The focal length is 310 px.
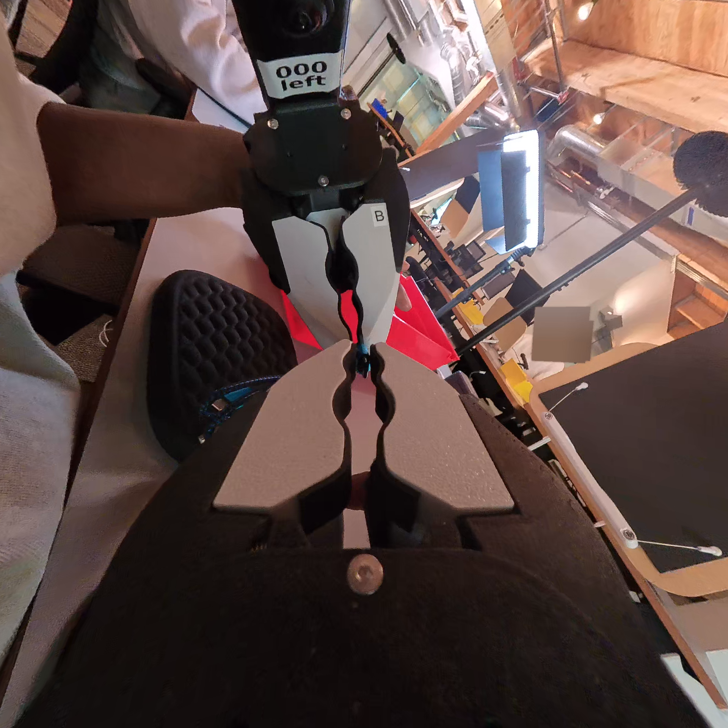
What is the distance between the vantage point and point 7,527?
116 millimetres

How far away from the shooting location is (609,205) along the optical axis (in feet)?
12.598

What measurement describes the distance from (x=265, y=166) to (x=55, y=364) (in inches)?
6.21

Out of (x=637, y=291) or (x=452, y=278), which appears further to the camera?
(x=637, y=291)

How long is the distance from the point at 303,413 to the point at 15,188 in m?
0.158

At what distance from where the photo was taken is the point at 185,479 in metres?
0.069

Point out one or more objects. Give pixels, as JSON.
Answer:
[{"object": "spare cables", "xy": [232, 396]}]

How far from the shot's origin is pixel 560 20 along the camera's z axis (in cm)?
378.1

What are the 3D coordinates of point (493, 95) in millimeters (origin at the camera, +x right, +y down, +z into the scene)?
(2042, -4244, 4832)

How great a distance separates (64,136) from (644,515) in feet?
2.407

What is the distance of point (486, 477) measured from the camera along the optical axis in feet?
0.231

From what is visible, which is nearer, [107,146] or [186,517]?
[186,517]

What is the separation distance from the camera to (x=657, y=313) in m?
4.990

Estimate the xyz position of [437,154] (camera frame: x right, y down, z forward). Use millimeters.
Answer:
(287, -822, 1196)

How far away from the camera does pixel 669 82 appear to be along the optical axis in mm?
2910

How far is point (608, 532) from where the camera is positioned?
1.382 meters

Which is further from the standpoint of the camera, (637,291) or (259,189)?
(637,291)

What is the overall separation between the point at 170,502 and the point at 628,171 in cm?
449.2
